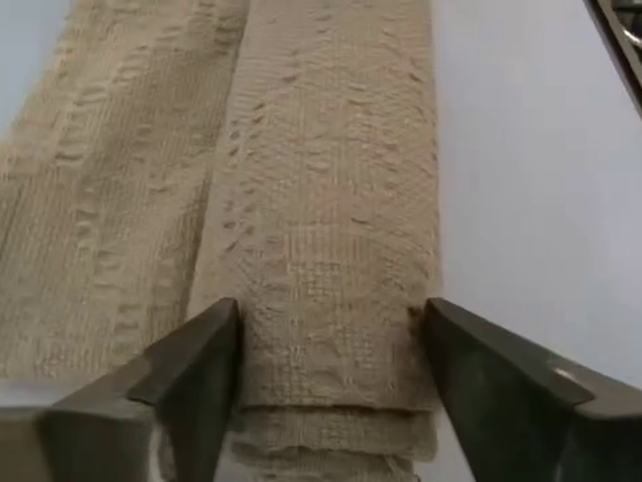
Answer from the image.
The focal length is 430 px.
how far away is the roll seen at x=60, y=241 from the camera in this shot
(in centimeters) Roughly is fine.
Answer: approximately 13 cm
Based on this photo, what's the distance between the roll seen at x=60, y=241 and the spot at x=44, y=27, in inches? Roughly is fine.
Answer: approximately 4 in
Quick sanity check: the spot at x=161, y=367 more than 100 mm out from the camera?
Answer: no
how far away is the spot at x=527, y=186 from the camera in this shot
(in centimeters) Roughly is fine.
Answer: approximately 18 cm
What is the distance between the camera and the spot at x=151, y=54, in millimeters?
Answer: approximately 156 mm
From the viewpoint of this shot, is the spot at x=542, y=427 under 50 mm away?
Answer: no
